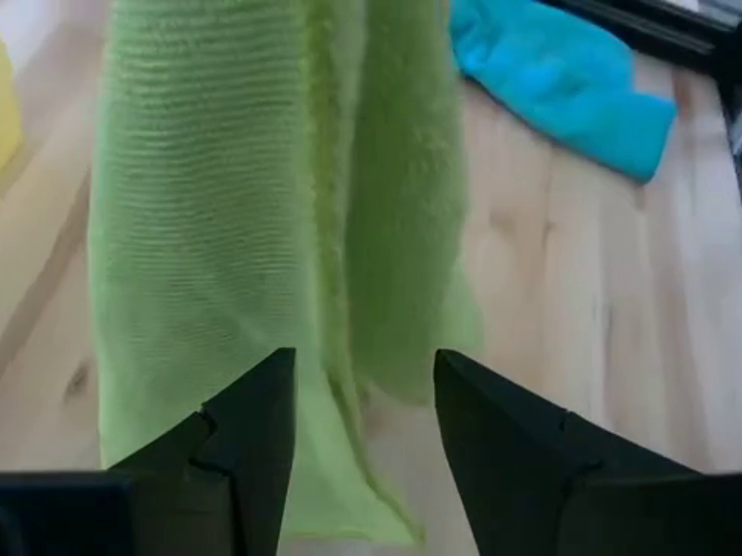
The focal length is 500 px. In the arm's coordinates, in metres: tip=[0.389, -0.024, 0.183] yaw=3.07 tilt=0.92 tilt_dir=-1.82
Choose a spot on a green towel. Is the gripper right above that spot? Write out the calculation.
Green towel: pixel (277, 209)
Where the gripper would land: (264, 494)
Offset right in the image ≈ -0.022 m (as if seen from straight overhead; perspective puts the point's pixel right of the landing spot)
Offset up in the image ≈ 0.033 m
Image right, in the arm's axes = (cos(yaw), sin(yaw)) = (cos(3.07), sin(3.07)) = (-0.997, 0.072)
Image up, in the arm's axes = (-sin(yaw), cos(yaw)) = (-0.072, -0.997)
Move = offset right × image right + offset up × image up = -0.022 × (-0.997, 0.072) + 0.033 × (-0.072, -0.997) = (0.020, -0.034) m
Goal = tip + move = (0.389, -0.024) + (0.020, -0.034) = (0.409, -0.058) m
Length of the move = √(0.020² + (-0.034)²) = 0.039 m
Lined up (within 0.02 m)? 0.039 ≥ 0.02, so no
